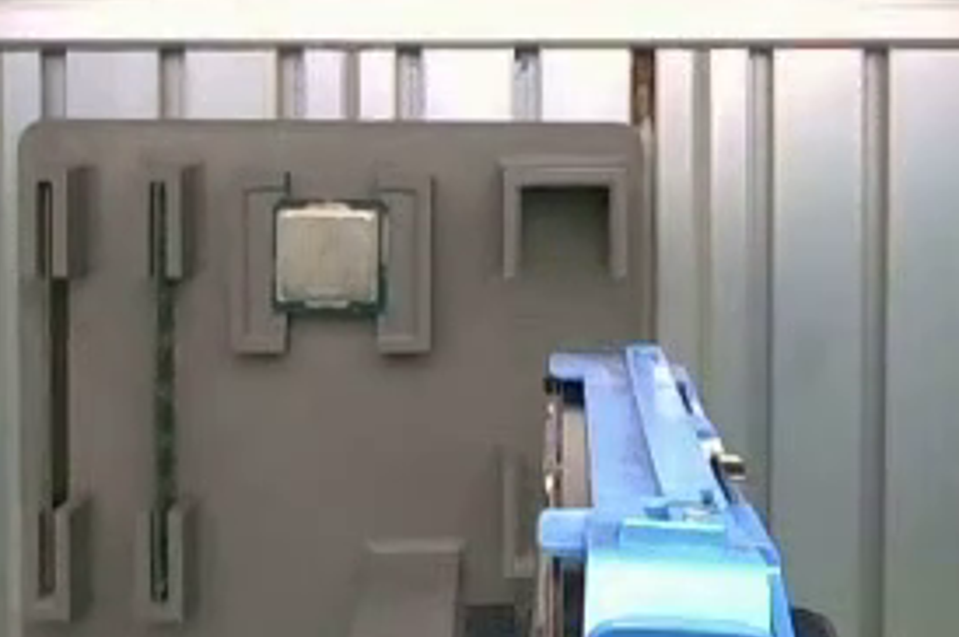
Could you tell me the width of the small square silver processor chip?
around 3.5 centimetres
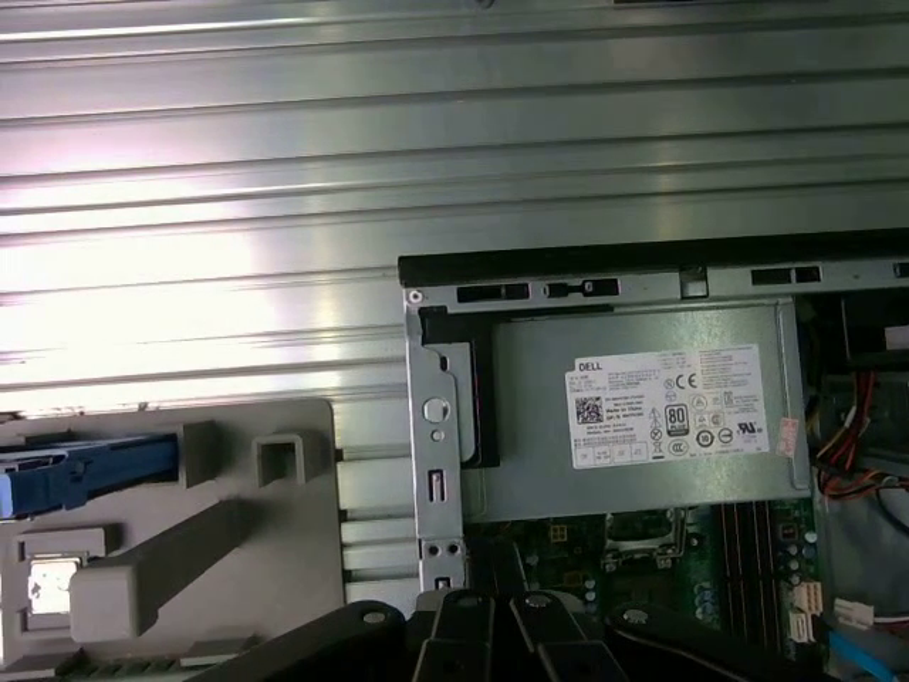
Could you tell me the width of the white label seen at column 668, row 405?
around 4.1 centimetres
